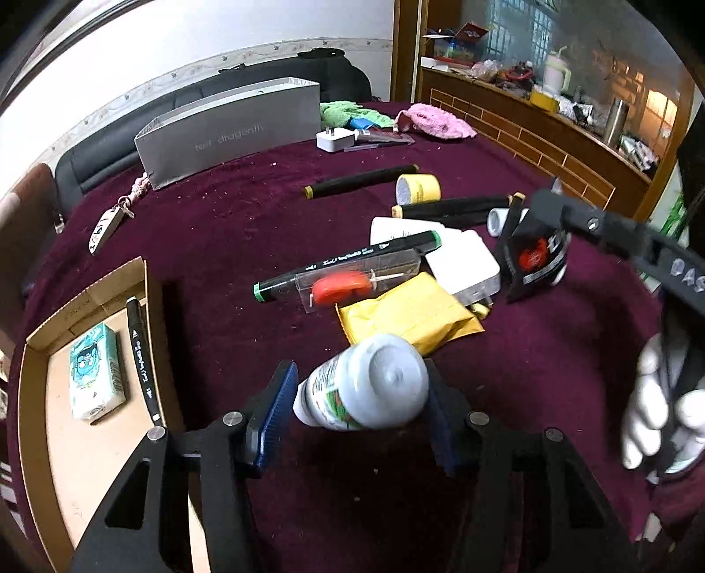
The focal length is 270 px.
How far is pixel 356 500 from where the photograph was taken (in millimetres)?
116

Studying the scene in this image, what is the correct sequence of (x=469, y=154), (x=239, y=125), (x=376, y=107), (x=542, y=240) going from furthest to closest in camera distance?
(x=376, y=107), (x=469, y=154), (x=239, y=125), (x=542, y=240)

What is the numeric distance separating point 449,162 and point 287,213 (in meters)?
0.249

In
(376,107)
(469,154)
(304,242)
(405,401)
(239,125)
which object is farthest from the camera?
(376,107)

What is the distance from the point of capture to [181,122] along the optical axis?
25.0 centimetres

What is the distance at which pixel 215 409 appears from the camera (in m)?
0.143

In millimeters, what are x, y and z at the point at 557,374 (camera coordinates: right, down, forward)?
(154, 58, 156)

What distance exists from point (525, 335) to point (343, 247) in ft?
0.550

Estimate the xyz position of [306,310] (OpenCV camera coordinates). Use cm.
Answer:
(-3.3, 0.9, 18.8)

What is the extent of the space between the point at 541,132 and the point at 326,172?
33.05 inches

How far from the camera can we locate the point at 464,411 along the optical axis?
0.078 metres

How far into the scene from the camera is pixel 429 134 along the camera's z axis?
380mm

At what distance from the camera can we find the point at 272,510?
109 millimetres

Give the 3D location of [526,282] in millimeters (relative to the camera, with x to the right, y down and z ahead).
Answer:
(128, -12, 170)

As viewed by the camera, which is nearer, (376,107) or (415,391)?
(415,391)

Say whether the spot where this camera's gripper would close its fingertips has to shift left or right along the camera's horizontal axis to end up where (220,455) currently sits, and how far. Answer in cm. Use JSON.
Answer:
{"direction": "left", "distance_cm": 3.5}

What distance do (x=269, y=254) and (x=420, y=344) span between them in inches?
5.77

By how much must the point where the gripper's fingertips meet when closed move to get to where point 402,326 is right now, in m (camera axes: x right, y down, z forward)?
(0.029, -0.018, 0.022)

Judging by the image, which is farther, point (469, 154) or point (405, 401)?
point (469, 154)

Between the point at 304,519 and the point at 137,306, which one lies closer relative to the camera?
the point at 304,519

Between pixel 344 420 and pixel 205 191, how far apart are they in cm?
33.2

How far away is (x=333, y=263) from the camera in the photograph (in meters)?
0.181

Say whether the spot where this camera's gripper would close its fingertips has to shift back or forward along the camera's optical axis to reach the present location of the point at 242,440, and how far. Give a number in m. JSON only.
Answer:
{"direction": "back", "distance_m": 0.062}

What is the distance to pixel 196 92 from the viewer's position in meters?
0.838

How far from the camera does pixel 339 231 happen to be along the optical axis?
0.792 ft

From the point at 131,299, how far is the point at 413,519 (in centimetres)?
25.7

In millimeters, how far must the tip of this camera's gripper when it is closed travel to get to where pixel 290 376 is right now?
38
